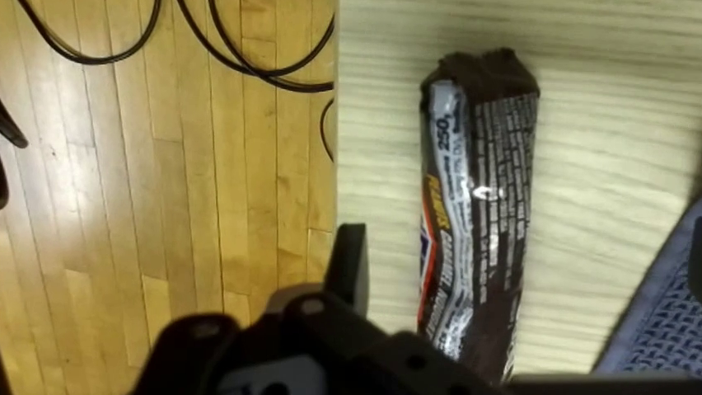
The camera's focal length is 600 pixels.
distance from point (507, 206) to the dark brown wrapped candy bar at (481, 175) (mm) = 13
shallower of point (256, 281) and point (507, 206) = point (507, 206)
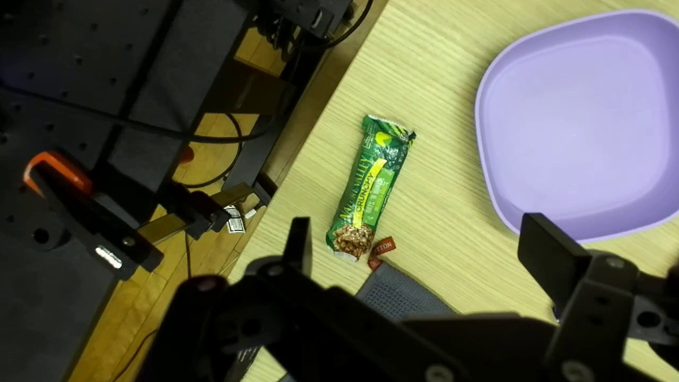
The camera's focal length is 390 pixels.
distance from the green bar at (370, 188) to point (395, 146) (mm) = 43
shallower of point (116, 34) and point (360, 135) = point (116, 34)
